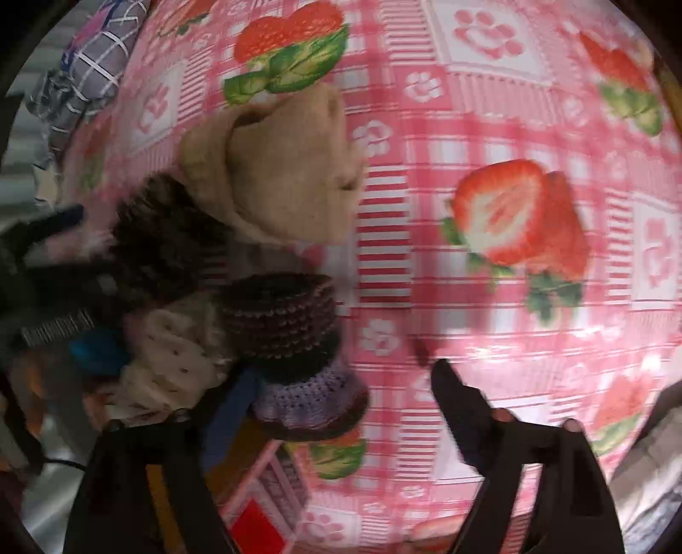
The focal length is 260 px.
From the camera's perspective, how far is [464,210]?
0.110 metres

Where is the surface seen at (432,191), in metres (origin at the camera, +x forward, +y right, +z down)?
(0.112, 0.041, -0.046)

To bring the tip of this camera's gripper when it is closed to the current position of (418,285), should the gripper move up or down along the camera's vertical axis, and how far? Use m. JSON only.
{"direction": "up", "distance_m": 0.039}

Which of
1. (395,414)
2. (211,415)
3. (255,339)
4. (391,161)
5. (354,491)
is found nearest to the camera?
(211,415)

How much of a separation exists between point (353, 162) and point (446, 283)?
2.80 inches

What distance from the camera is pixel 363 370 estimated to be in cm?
13.6

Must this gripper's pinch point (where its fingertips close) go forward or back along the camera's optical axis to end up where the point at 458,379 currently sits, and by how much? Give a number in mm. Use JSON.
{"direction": "back", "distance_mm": 36}

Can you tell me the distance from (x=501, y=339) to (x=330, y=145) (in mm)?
120

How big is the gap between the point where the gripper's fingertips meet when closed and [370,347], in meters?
0.015

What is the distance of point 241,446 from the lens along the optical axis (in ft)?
0.359

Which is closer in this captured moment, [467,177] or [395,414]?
[467,177]

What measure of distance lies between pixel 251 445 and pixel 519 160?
197 millimetres

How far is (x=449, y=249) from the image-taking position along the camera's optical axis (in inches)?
4.53

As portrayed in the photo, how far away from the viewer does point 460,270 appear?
0.379 feet

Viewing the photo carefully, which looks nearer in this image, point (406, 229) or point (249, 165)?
point (249, 165)

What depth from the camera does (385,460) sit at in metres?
0.147

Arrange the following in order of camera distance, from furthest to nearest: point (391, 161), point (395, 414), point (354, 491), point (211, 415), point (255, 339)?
point (354, 491)
point (395, 414)
point (391, 161)
point (255, 339)
point (211, 415)

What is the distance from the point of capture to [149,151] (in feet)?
0.469

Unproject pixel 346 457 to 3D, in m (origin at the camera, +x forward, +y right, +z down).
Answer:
(0.153, 0.002, 0.113)

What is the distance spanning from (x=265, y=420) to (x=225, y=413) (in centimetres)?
2.7

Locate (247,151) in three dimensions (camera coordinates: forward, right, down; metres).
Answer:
(0.083, -0.036, -0.052)

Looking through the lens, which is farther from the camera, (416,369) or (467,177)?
(416,369)

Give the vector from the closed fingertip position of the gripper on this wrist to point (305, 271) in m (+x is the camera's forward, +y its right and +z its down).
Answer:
(0.003, -0.020, -0.046)

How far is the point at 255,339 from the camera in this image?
0.305 feet

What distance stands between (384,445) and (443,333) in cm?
8.3

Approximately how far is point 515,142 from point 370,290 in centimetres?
11.0

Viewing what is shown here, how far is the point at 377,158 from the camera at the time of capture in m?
0.114
